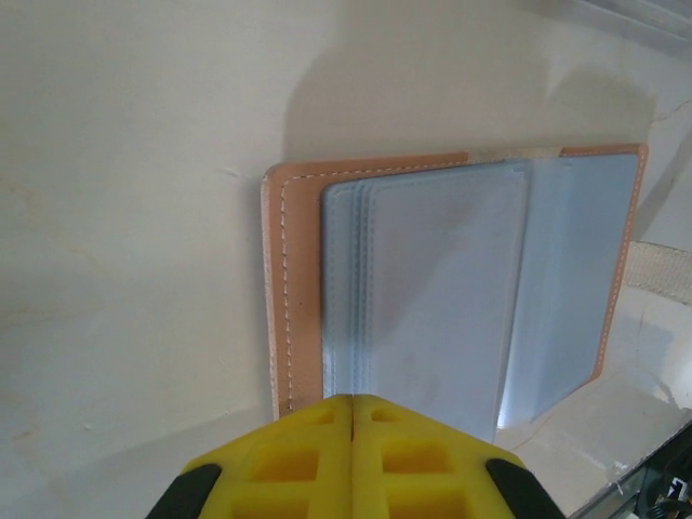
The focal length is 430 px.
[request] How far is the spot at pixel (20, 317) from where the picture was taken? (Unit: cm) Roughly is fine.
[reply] 7 cm
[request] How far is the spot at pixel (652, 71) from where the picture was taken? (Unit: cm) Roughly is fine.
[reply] 16 cm
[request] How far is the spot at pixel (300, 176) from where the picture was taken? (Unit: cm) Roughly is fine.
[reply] 8 cm
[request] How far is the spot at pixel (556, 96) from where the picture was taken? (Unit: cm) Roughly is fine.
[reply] 13 cm
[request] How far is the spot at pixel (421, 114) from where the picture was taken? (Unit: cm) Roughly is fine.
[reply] 10 cm
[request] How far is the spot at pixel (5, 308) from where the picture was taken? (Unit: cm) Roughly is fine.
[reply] 7 cm
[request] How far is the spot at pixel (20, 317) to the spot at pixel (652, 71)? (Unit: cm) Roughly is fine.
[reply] 21 cm
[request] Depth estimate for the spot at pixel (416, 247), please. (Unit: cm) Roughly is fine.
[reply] 10 cm
